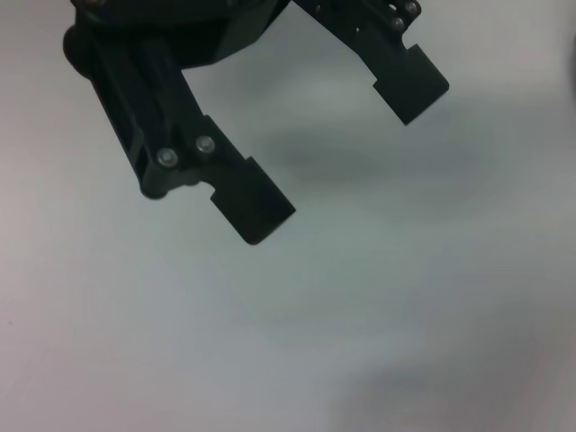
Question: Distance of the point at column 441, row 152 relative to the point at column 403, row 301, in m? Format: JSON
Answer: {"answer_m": 0.076}

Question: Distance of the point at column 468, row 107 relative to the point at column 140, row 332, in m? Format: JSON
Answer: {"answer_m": 0.184}

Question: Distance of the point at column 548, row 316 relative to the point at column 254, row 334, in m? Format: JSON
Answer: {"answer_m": 0.118}

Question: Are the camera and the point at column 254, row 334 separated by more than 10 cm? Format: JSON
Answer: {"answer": true}

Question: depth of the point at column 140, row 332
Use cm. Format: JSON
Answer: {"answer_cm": 22.5}

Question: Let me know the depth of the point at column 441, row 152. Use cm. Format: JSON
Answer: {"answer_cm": 25.7}

